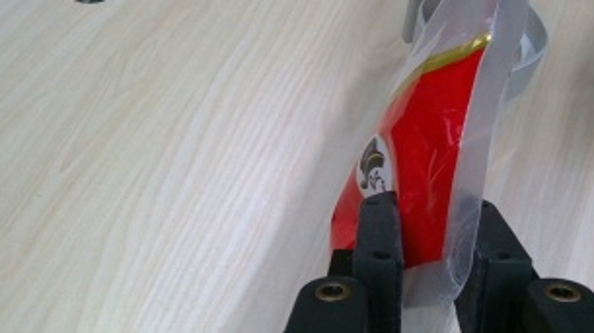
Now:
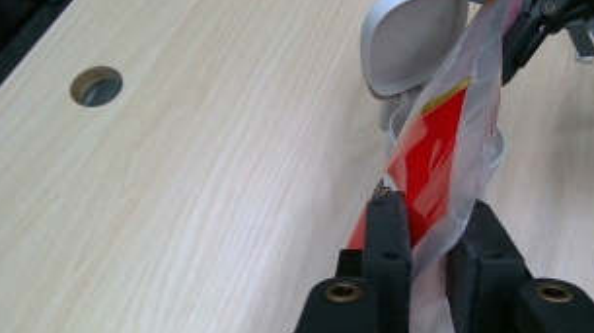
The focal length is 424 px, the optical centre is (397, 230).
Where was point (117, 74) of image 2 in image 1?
out of view
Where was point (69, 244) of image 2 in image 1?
[56, 143]
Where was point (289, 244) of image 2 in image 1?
[297, 158]
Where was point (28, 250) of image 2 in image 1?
[10, 146]
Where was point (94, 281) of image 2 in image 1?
[82, 183]
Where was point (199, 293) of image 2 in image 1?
[196, 202]
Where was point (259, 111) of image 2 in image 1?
[271, 20]
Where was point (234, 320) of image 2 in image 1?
[233, 233]
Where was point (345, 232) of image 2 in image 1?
[359, 150]
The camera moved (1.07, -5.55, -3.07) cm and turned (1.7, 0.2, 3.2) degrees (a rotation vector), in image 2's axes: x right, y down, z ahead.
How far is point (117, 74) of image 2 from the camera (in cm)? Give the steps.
Match in image 1: out of view, so can't triangulate
Estimated depth ~ 42.5 cm
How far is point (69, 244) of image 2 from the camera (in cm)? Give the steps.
Match in image 1: (56, 143)
Lens distortion: small
With the camera's turn undone = (56, 143) rotated by (-1.7, -0.2, -3.2) degrees = (51, 175)
Parallax in y = 175 - 244 = -69 px
Pixels from centre = 175 - 230 = -55 px
Depth = (focal length * move down - pixels from centre * move ahead) / parallax = (424 * (-5.55) - (-55) * (-3.07)) / (-69) = (-2353.2 - 168.85) / (-69) = -2522.05 / (-69) = 36.6 cm
